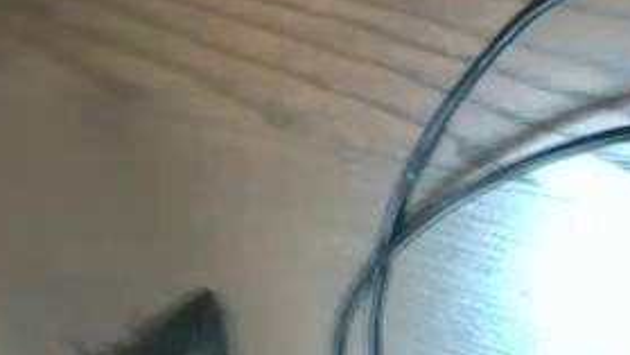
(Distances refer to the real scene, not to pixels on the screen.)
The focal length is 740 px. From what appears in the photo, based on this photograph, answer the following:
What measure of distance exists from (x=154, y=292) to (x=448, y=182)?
170 mm

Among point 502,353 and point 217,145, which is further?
point 217,145

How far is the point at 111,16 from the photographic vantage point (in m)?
0.319

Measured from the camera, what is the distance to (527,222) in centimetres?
24.3

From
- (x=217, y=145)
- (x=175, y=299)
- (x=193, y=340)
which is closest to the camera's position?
(x=193, y=340)

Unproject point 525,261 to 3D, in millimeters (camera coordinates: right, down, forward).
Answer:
(72, 29, 249)

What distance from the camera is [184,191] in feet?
1.092

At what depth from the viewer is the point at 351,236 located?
290mm

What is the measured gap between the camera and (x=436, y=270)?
0.272 meters

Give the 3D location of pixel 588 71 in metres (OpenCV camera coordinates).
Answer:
(0.083, -0.032, 0.212)

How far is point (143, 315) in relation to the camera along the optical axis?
1.241 ft

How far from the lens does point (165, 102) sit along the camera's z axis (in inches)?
12.57

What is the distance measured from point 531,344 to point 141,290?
7.55 inches

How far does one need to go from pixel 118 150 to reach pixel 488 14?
18.8 centimetres

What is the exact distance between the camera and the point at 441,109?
0.246 metres

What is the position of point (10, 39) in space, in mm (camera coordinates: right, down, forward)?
(-135, -64, 361)

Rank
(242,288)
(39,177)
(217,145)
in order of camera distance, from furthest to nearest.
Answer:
(39,177) → (242,288) → (217,145)

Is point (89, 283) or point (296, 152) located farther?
point (89, 283)

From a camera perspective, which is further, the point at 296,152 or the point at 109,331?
the point at 109,331

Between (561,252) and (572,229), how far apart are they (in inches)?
0.39

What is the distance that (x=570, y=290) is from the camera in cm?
24.3

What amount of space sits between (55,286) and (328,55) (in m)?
0.218

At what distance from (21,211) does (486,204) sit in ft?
0.828
